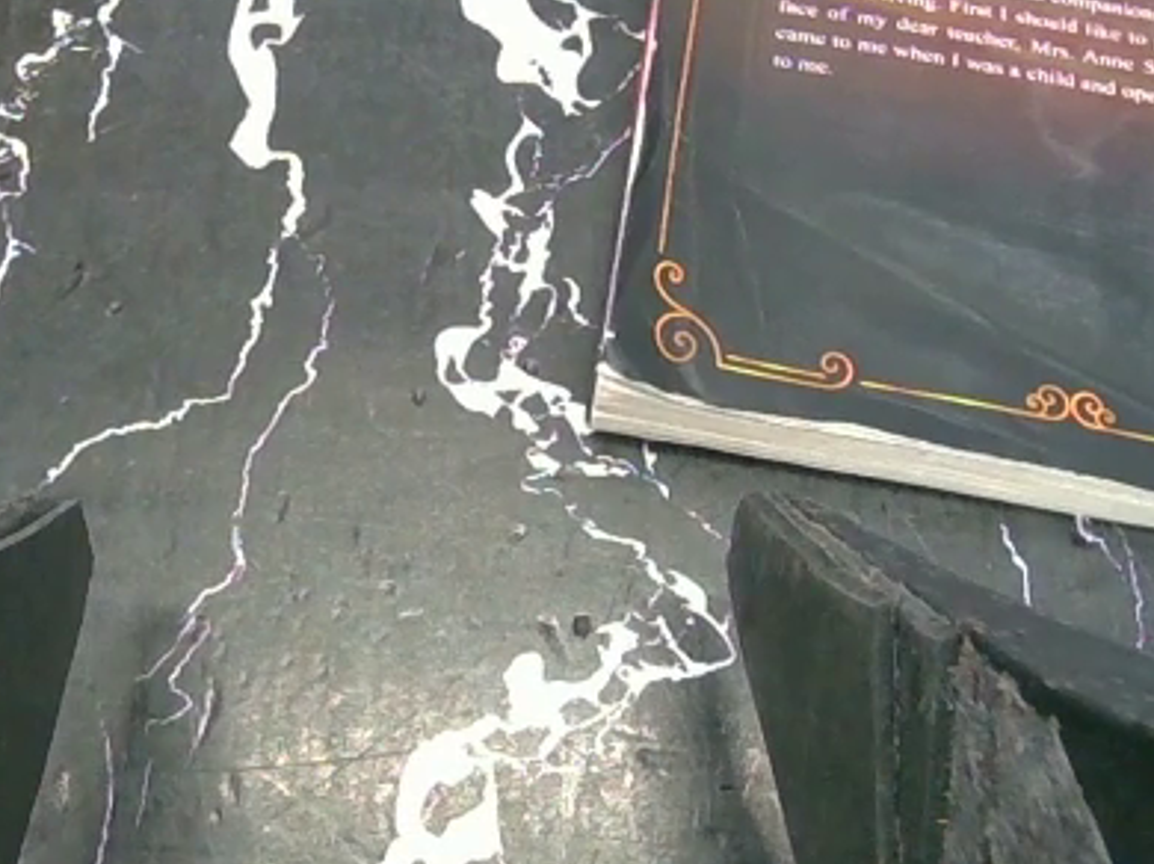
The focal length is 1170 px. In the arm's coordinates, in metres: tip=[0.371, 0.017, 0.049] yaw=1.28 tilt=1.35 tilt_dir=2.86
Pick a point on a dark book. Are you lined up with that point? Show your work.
Dark book: pixel (1025, 63)
Going straight down, the gripper lands at: (392, 583)
Gap right in the picture ≈ 0.114 m
Gap up in the picture ≈ 0.087 m
Picture right, in the arm's axes = (cos(yaw), sin(yaw)) = (cos(1.28), sin(1.28)) = (0.287, 0.958)
Picture up, in the arm's axes = (-sin(yaw), cos(yaw)) = (-0.958, 0.287)
Move = gap right × picture right + gap up × picture up = 0.114 × (0.287, 0.958) + 0.087 × (-0.958, 0.287) = (-0.051, 0.134) m
New position = tip + move = (0.371, 0.017) + (-0.051, 0.134) = (0.320, 0.151) m
Length of the move = √((-0.051)² + 0.134²) = 0.143 m
Lined up (within 0.02 m)? 0.143 ≥ 0.02, so no
